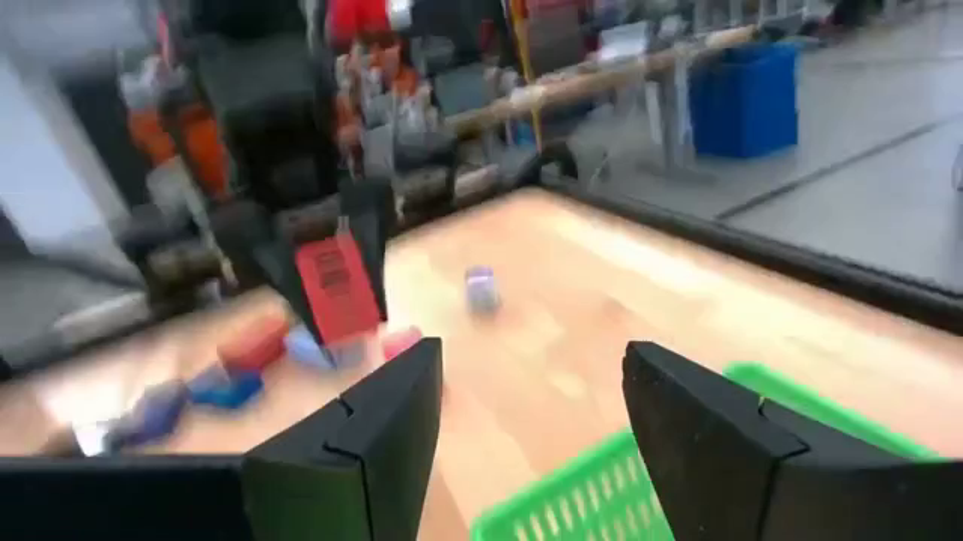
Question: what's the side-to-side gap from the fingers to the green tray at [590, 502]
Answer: 3.6cm to the right

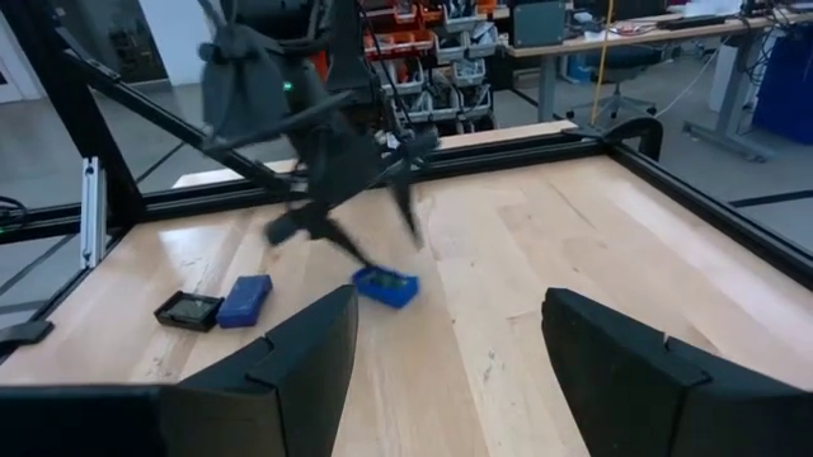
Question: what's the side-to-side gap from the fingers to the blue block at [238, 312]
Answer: 16.9cm to the left

